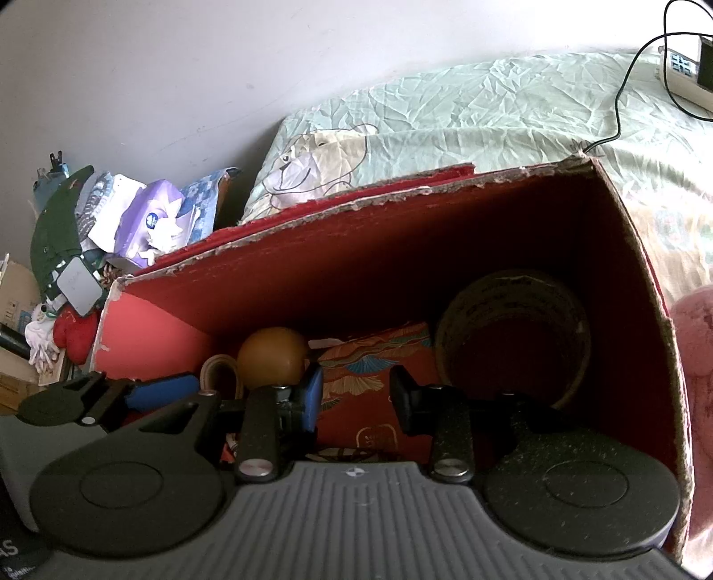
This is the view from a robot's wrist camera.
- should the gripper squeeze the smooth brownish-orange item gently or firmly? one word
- Gently
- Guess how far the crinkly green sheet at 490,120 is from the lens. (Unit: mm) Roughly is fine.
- ~317 mm.
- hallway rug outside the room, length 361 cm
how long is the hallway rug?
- The hallway rug is 361 cm long.
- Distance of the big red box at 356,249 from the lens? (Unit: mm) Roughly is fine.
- ~163 mm.
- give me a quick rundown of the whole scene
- The gripper is over an open cardboard box with a red interior, which holds a few loose items including a roll of tape and a patterned red packet. Behind it is a bed or similar surface with a wrinkled pale green sheet, against a plain wall. On the left there's a pile of mixed clutter, with a purple and white pack in it.
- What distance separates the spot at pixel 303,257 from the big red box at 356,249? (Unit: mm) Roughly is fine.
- ~28 mm.
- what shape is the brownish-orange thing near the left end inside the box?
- round, like a ball or egg
